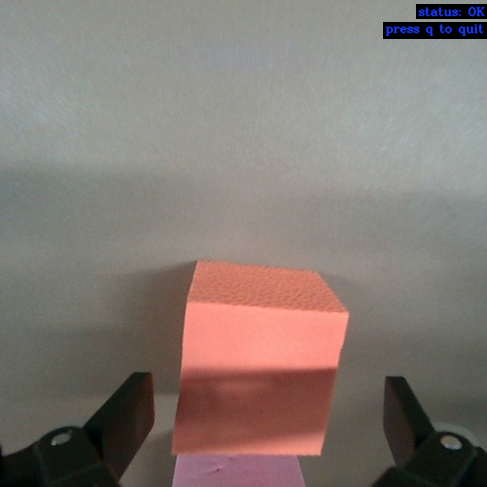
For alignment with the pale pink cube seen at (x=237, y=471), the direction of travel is left.
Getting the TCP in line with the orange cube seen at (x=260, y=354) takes 0.2 centimetres left and 2.7 centimetres up.
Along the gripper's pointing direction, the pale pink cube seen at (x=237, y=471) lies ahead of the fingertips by 1.5 centimetres.
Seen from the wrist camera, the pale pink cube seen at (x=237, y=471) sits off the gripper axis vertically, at 4.4 centimetres down.
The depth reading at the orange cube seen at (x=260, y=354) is 13.9 centimetres.
